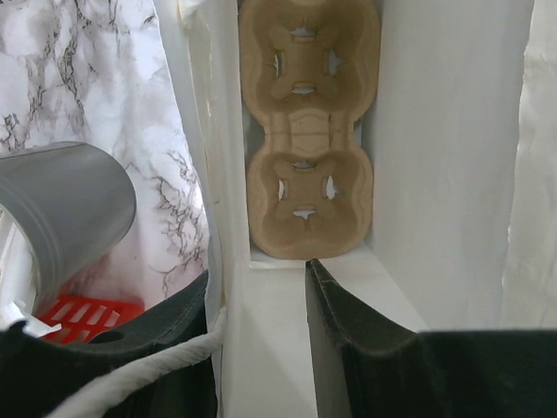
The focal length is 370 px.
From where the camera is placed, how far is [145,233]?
0.356 meters

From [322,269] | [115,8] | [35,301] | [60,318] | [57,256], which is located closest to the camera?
[322,269]

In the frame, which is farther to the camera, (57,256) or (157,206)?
(157,206)

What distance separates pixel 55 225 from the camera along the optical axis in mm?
219

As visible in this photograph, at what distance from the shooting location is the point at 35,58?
312 millimetres

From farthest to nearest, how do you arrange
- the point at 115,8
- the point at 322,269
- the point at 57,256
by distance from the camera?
the point at 115,8 > the point at 57,256 > the point at 322,269

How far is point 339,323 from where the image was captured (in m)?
0.080

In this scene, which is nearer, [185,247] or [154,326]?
[154,326]

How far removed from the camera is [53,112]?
0.324 m

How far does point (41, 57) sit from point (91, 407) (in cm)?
35.3

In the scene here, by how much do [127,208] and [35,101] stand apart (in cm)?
11.9

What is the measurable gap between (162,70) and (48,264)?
192 millimetres

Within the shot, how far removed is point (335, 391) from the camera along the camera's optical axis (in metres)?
0.063

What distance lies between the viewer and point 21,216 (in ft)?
0.638

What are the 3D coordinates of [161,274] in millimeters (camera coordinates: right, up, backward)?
(-117, -65, -368)

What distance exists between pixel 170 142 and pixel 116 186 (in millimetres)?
61

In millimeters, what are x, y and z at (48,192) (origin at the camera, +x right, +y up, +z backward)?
(-141, 10, -228)

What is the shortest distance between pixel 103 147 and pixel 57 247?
0.144 meters

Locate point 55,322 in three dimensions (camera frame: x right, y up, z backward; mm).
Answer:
(-199, -101, -325)

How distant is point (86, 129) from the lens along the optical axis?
0.329 m

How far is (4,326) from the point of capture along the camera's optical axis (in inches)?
6.22

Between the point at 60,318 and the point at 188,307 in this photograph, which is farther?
the point at 60,318

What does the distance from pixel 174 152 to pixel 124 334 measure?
11.10 inches
